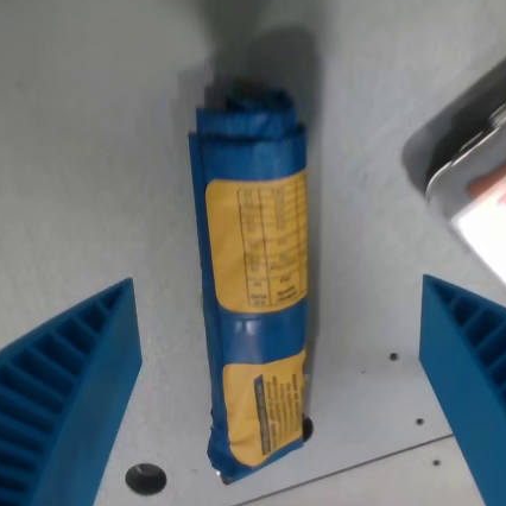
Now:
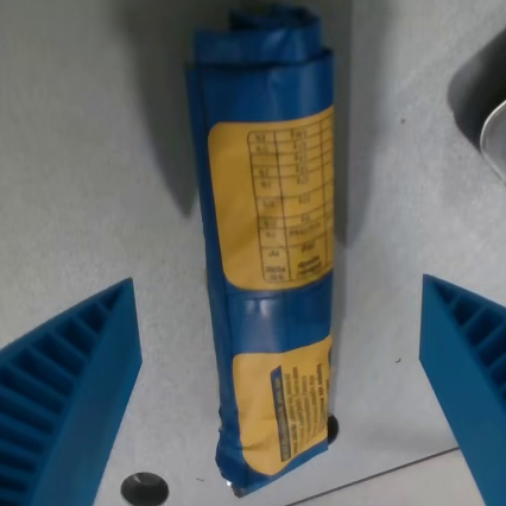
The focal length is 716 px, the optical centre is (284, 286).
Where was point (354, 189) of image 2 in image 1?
[326, 230]
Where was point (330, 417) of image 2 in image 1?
[305, 418]
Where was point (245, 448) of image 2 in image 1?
[232, 443]
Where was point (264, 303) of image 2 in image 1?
[249, 323]
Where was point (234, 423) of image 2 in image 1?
[223, 422]
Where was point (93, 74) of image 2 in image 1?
[113, 135]
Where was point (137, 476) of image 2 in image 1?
[139, 467]
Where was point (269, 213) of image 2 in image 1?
[253, 251]
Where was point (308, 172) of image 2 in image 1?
[285, 221]
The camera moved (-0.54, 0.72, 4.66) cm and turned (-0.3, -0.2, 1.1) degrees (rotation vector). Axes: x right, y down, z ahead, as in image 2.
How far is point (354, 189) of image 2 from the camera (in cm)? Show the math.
Match in image 1: (326, 230)
Lens distortion: small
Corrected for the turn = (326, 230) rotated by (0.3, 0.2, -1.1) degrees = (327, 225)
Shift in y = 225 - 189 = 36 px
Pixels from centre = 225 - 286 = -61 px
Depth = (focal length * move down - pixels from centre * move ahead) / shift = (716 * 0.72 - (-61) * 4.66) / 36 = (515.52 - (-284.26)) / 36 = 799.78 / 36 = 22.2 cm
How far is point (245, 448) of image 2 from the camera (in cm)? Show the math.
Match in image 1: (232, 443)
Lens distortion: small
Corrected for the turn = (232, 443) rotated by (0.3, 0.2, -1.1) degrees = (238, 440)
Shift in y = 440 - 448 = -8 px, too small to triangulate
Estimated depth: about 23.5 cm
